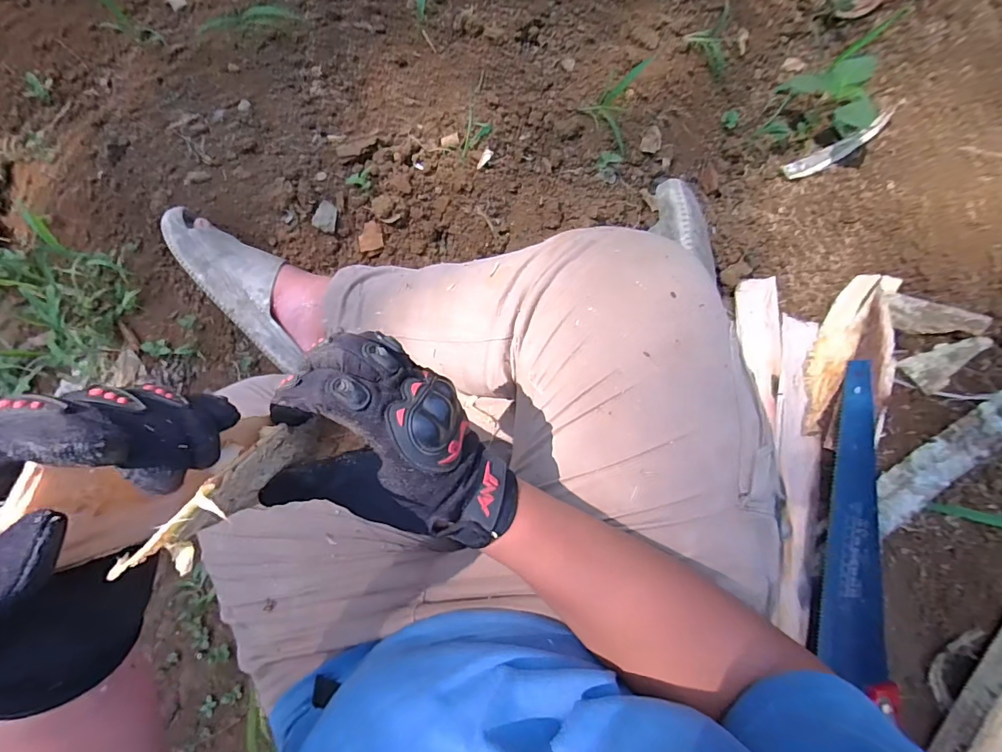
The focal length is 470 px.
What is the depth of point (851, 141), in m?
0.640
